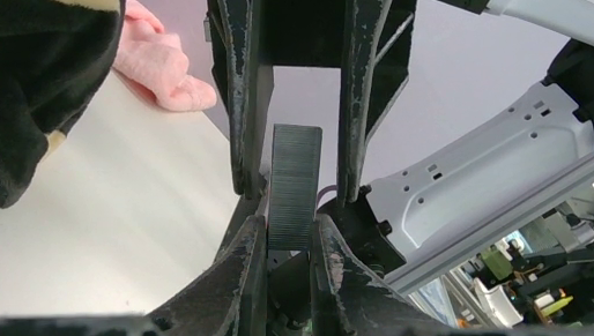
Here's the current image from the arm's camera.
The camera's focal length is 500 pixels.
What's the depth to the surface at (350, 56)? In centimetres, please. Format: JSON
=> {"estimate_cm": 13}
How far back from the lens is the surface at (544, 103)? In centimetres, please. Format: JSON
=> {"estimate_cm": 42}
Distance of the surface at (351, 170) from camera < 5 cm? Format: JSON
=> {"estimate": false}
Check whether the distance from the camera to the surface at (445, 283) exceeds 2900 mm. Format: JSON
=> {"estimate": false}
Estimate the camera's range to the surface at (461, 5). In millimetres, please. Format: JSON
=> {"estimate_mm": 287}
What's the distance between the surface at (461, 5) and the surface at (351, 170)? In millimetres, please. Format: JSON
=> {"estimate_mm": 198}
